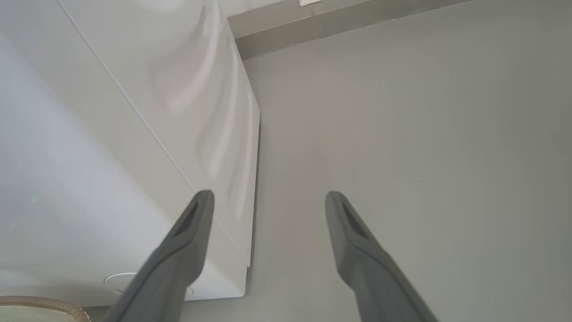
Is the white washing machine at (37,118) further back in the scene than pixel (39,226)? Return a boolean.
False
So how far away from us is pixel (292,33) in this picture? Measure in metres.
~0.91 metres.
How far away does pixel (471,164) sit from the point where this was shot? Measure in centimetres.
~47 centimetres.
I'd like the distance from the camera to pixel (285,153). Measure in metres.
~0.59 metres.
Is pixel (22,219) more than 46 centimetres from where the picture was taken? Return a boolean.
False
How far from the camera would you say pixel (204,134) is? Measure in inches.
~13 inches.
